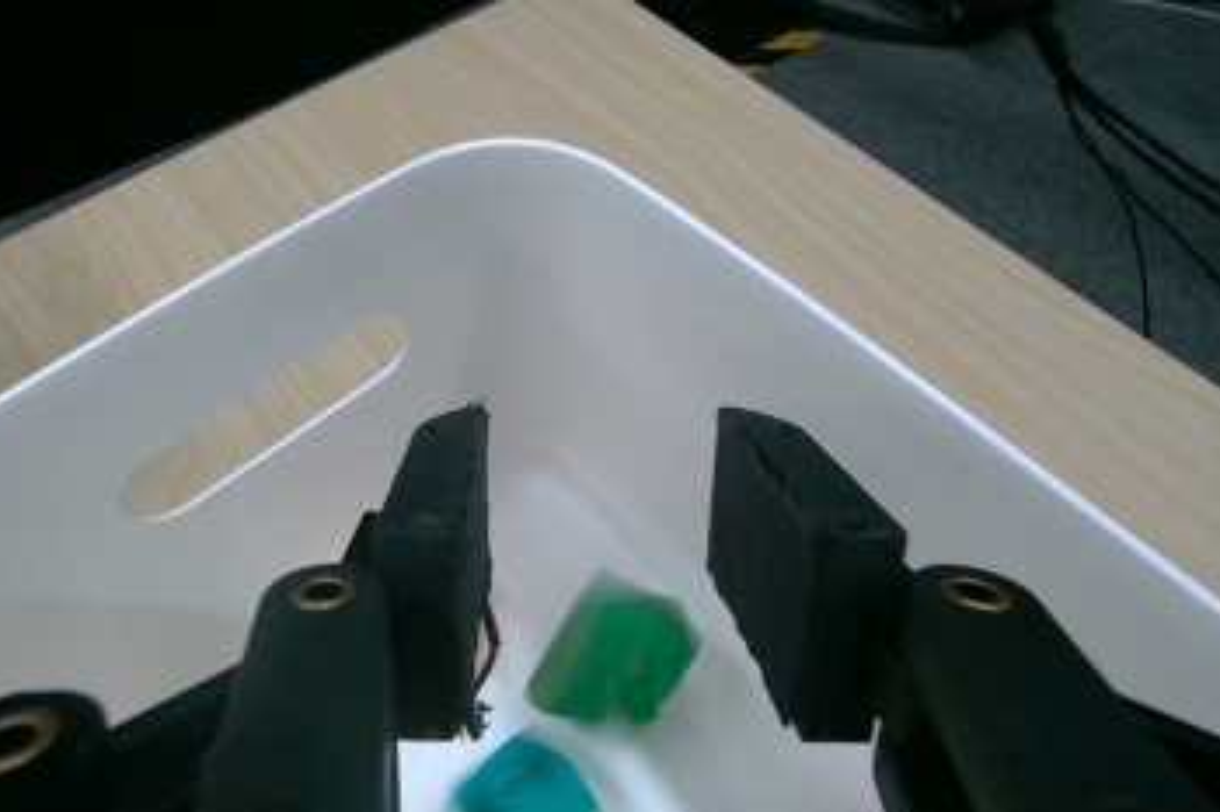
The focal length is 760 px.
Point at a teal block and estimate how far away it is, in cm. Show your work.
Pixel: (531, 792)
Endpoints: (461, 784), (587, 784)
Span in pixels = 587 - 461 = 126 px
Real span ~ 3.8 cm
Depth = focal length * real span / span in pixels = 760 * 3.8 / 126 = 22.9 cm
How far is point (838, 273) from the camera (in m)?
0.342
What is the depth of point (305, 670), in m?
0.058
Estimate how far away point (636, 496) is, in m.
0.257
